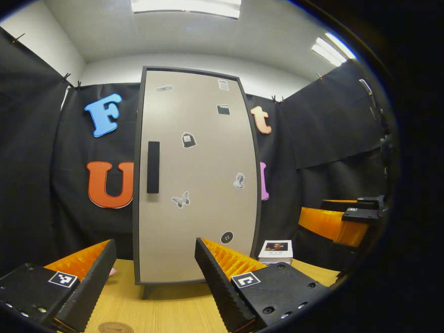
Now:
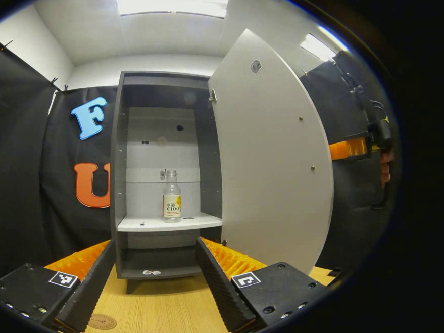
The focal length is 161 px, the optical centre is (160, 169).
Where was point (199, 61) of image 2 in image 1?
[213, 61]
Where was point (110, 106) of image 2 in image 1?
[125, 104]
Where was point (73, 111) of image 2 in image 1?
[87, 108]
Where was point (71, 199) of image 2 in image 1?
[83, 199]
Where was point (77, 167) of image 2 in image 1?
[90, 165]
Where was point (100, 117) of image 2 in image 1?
[115, 115]
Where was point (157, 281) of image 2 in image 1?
[174, 286]
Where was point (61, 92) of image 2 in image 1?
[74, 88]
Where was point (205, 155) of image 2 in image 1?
hidden
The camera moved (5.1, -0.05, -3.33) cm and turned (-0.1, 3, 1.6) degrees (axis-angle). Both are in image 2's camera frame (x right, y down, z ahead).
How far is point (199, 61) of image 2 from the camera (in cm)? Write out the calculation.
Match in image 1: (213, 61)
Lens distortion: too large to triangulate
Depth by eye ≈ 156.7 cm
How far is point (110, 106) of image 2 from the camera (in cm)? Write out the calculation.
Match in image 1: (125, 104)
Lens distortion: too large to triangulate
Depth by eye ≈ 102.4 cm
